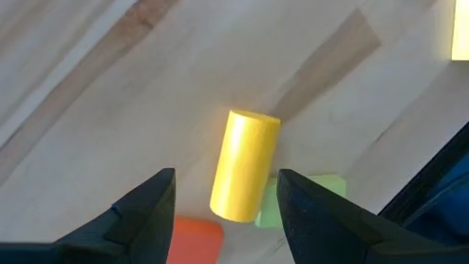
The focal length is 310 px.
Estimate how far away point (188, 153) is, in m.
0.195
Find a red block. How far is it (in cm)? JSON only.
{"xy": [197, 235], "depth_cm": 19.5}
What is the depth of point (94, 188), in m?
0.189
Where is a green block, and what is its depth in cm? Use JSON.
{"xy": [270, 217], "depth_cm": 20.0}
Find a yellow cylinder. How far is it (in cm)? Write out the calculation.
Pixel: (253, 128)
Endpoints: (218, 161), (268, 172)
Size in the image = √((268 − 218)² + (172 − 161)²) = 51 px
Actual size ≈ 3.0 cm
Depth = focal length × actual size / size in the image = 310 × 3.0 / 51 = 18.2 cm
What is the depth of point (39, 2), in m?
0.158
